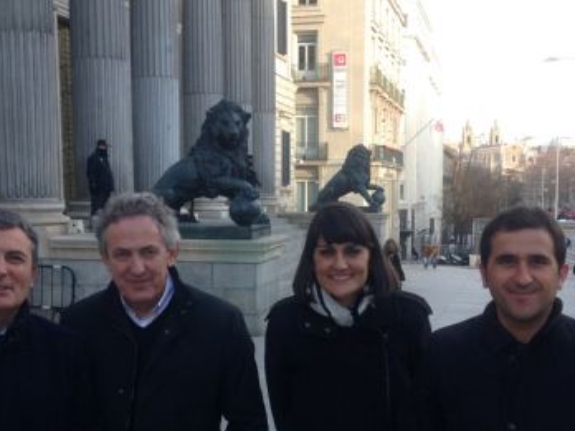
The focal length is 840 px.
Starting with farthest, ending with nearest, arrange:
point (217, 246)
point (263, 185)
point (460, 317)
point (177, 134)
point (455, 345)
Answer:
point (263, 185) → point (177, 134) → point (460, 317) → point (217, 246) → point (455, 345)

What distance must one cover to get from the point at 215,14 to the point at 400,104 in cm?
4311

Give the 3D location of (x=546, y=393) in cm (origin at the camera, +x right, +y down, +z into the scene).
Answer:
(75, 52, 241)

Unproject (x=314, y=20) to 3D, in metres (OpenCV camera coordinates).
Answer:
(1.58, -11.30, 49.35)

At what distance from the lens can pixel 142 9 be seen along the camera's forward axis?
19056 mm

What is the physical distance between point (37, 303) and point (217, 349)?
36.3ft

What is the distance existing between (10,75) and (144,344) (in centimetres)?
1252

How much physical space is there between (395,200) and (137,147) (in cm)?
4224

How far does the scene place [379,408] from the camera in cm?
277

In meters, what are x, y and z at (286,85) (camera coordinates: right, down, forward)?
(-0.04, -5.63, 36.58)

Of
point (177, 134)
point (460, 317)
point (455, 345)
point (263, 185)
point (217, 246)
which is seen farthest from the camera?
point (263, 185)

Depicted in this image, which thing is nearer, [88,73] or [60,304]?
[60,304]

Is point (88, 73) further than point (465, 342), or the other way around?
point (88, 73)

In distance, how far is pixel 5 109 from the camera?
1420 cm

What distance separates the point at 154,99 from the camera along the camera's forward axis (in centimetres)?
1919

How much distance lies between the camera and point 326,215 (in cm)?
297

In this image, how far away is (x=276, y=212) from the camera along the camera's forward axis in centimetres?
2776

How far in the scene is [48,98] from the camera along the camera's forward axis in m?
14.4

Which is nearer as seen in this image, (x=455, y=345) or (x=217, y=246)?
(x=455, y=345)

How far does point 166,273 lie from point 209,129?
30.9ft

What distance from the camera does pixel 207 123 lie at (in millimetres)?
12094

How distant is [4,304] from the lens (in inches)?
98.6

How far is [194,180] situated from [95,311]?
9485mm
